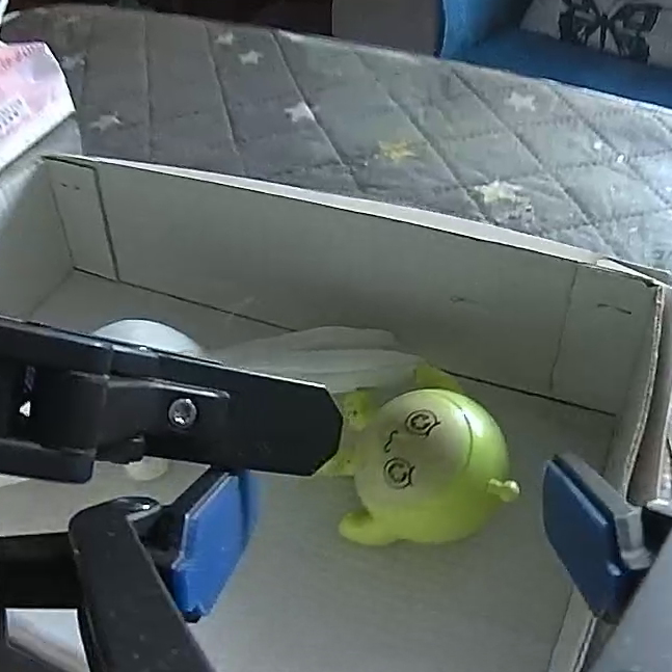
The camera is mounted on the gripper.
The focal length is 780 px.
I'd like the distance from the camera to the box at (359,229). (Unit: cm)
Its depth is about 28.8 centimeters.
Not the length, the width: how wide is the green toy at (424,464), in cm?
It measures about 5.1 centimeters.
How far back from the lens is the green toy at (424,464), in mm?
Close to 224 millimeters.
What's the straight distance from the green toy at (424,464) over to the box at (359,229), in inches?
About 4.0 inches, straight-line.
